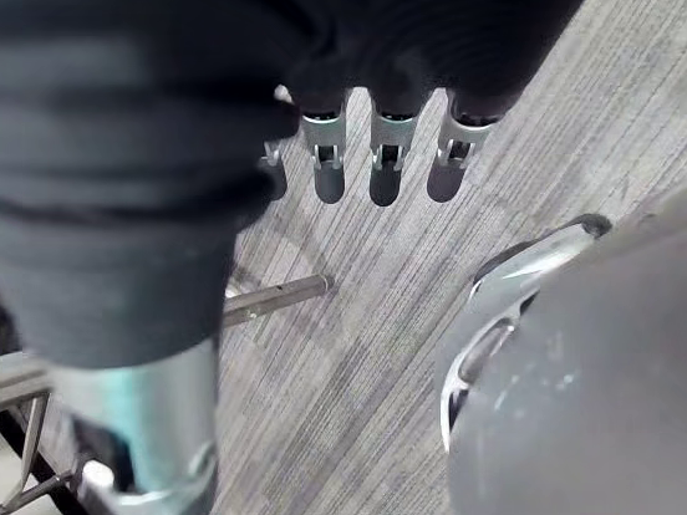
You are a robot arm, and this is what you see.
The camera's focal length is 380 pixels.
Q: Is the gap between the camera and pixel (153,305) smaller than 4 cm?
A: No
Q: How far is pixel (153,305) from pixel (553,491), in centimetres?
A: 17.3 cm
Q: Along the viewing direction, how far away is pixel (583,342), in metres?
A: 0.166 m
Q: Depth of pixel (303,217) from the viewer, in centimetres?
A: 68.5 cm
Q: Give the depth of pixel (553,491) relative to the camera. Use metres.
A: 0.154 m
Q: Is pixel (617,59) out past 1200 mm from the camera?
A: No
